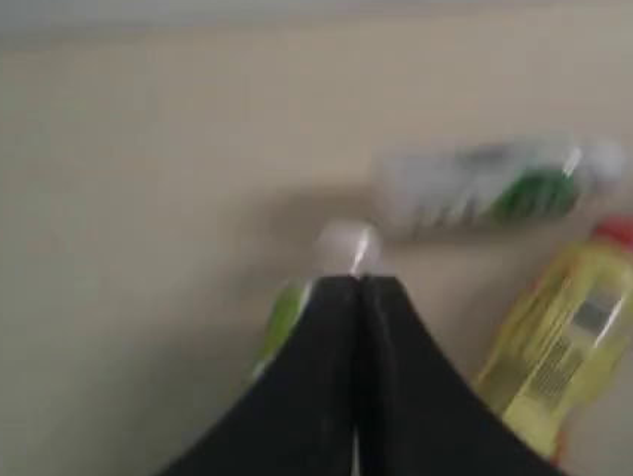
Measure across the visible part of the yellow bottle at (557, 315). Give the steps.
Physical size ≈ 6.8 cm
Edge pixels: (524, 293), (617, 357)
Apparent size = √((617 - 524)² + (357 - 293)²) = 113 px
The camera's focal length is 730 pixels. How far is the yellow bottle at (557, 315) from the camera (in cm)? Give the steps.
Distance from the camera = focal length × physical size / apparent size = 730 × 6.8 / 113 = 43.9 cm
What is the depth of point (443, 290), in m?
0.516
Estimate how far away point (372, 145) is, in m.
0.601
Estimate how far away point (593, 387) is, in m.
0.429
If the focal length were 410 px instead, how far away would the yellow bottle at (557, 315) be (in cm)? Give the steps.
Distance from the camera = focal length × physical size / apparent size = 410 × 6.8 / 113 = 24.7 cm
